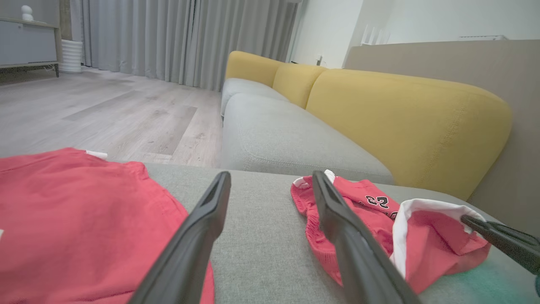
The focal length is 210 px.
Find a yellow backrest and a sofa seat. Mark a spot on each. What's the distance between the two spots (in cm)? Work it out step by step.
Yellow backrest: pixel (430, 125), depth ~ 65.9 cm
Sofa seat: pixel (280, 142), depth ~ 64.6 cm
Gap across the image ~ 49.4 cm
Depth gap = 65.9 - 64.6 = 1.3 cm
Distance = sqrt(gap across the image**2 + depth gap**2) = sqrt(49.4**2 + 1.3**2) = 49.4 cm
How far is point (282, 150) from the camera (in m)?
0.607
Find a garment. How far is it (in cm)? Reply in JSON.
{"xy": [93, 218], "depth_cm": 16.7}
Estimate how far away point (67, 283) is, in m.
0.127
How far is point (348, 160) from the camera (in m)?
0.661
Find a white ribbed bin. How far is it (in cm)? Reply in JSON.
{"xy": [72, 47], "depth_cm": 213.7}
